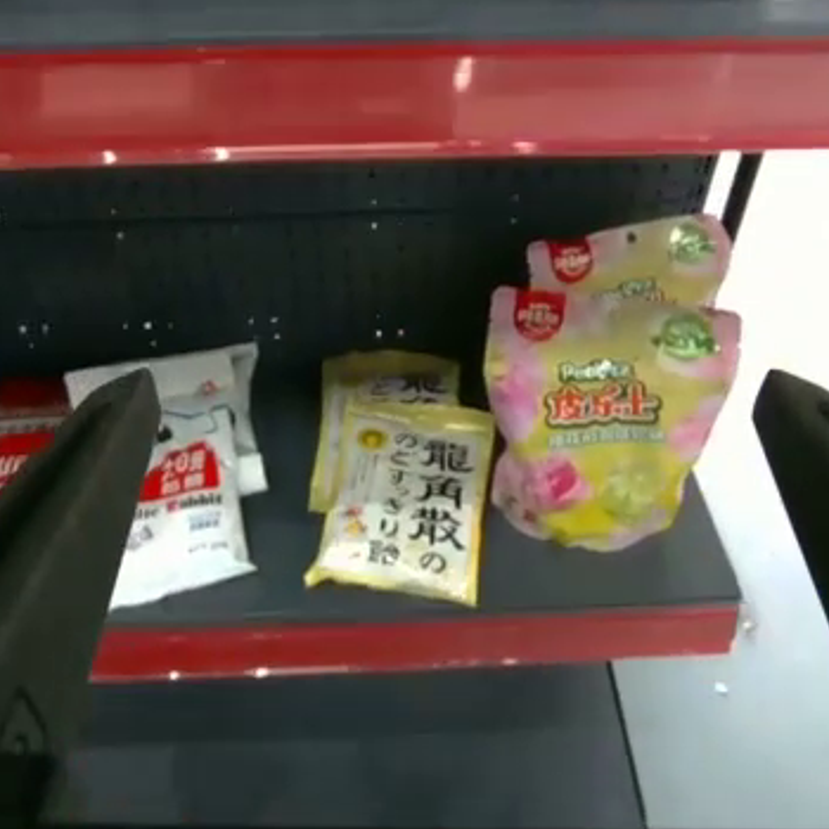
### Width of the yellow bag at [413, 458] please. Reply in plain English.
The yellow bag at [413, 458] is roughly 11.7 centimeters across.

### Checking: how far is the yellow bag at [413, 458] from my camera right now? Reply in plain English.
The yellow bag at [413, 458] has a depth from the camera of 66.6 centimeters.

